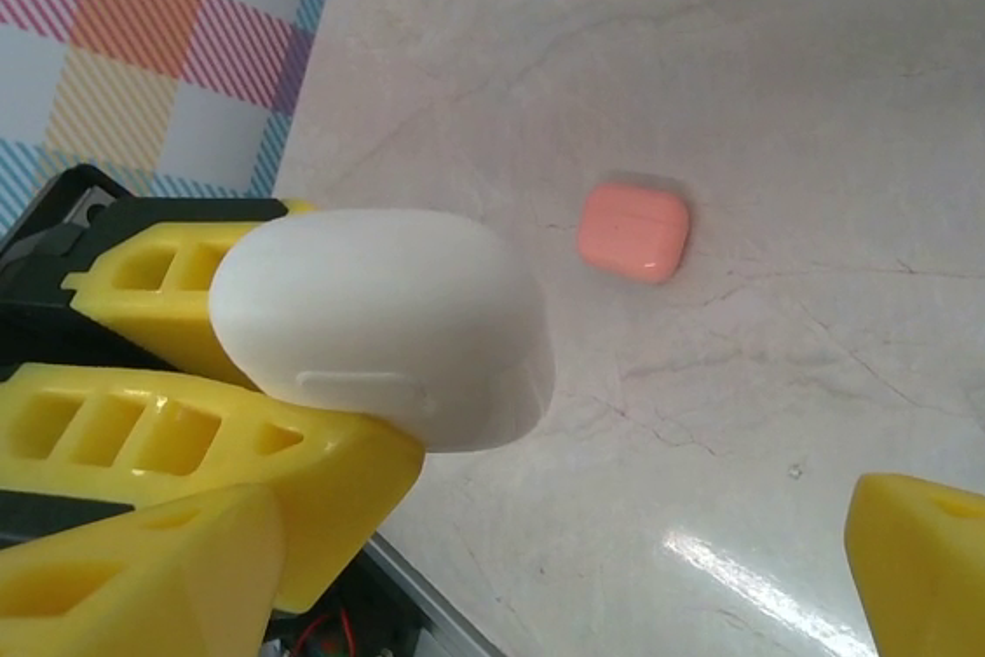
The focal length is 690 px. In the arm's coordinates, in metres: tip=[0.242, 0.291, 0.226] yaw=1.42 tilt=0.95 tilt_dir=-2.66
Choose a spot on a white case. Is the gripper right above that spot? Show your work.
White case: at (386, 328)
Where the gripper would land: (929, 458)
Gap right in the picture ≈ -0.006 m
Gap up in the picture ≈ 0.022 m
Picture right, in the arm's axes = (cos(yaw), sin(yaw)) = (cos(1.42), sin(1.42)) = (0.150, 0.989)
Picture up, in the arm's axes = (-sin(yaw), cos(yaw)) = (-0.989, 0.150)
Move = gap right · picture right + gap up · picture up = -0.006 · (0.150, 0.989) + 0.022 · (-0.989, 0.150) = (-0.023, -0.003) m
New position = tip + move = (0.242, 0.291) + (-0.023, -0.003) = (0.219, 0.288) m
Length of the move = √((-0.023)² + (-0.003)²) = 0.023 m
Lined up (within 0.02 m)? 0.023 ≥ 0.02, so no
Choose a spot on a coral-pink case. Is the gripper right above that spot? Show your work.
Coral-pink case: at (631, 227)
Where the gripper would land: (929, 458)
Gap right in the picture ≈ -0.111 m
Gap up in the picture ≈ 0.106 m
Picture right, in the arm's axes = (cos(yaw), sin(yaw)) = (cos(1.42), sin(1.42)) = (0.150, 0.989)
Picture up, in the arm's axes = (-sin(yaw), cos(yaw)) = (-0.989, 0.150)
Move = gap right · picture right + gap up · picture up = -0.111 · (0.150, 0.989) + 0.106 · (-0.989, 0.150) = (-0.121, -0.094) m
New position = tip + move = (0.242, 0.291) + (-0.121, -0.094) = (0.121, 0.197) m
Length of the move = √((-0.121)² + (-0.094)²) = 0.153 m
Lined up (within 0.02 m)? 0.153 ≥ 0.02, so no
